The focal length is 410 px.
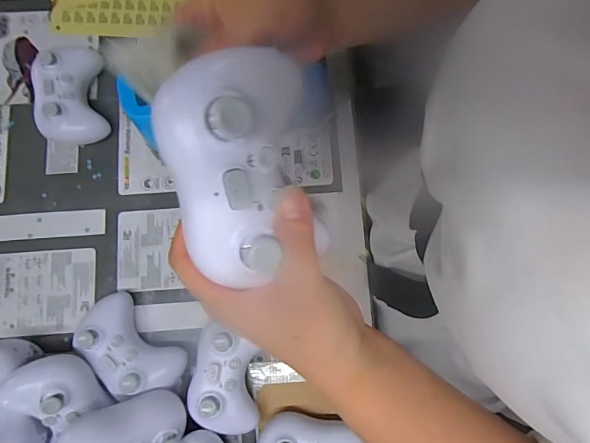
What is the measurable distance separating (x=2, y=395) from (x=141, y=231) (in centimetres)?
19.1

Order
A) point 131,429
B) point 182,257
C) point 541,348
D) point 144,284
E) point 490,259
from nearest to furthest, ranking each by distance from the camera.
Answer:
point 541,348
point 490,259
point 182,257
point 131,429
point 144,284

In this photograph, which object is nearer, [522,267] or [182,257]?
[522,267]

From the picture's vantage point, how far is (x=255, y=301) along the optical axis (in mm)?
198

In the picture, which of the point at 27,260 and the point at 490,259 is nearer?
the point at 490,259

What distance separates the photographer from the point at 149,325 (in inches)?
17.60

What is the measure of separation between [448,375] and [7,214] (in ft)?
1.628

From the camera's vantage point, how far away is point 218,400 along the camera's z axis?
0.386m

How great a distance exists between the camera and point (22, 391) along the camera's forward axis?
37.1 centimetres

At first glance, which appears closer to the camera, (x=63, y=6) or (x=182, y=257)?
(x=182, y=257)

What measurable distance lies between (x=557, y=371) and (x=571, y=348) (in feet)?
0.035

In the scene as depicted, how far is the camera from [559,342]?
0.465ft

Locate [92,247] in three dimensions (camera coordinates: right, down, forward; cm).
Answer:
(-22.4, 2.9, 46.4)

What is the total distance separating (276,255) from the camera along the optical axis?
17.8 centimetres

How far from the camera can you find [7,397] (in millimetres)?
371

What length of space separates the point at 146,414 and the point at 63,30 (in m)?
0.459

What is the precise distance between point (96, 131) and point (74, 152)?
0.037m

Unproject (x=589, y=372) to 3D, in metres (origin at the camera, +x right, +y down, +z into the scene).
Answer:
(0.101, 0.052, 0.135)

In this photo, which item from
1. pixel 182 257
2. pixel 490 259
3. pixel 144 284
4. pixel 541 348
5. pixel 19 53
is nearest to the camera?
pixel 541 348

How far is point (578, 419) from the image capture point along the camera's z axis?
0.462 ft

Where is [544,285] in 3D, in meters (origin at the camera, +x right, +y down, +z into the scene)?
(0.093, 0.024, 0.147)

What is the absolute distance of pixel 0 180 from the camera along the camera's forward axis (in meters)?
0.486

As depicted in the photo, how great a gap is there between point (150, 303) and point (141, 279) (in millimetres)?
28
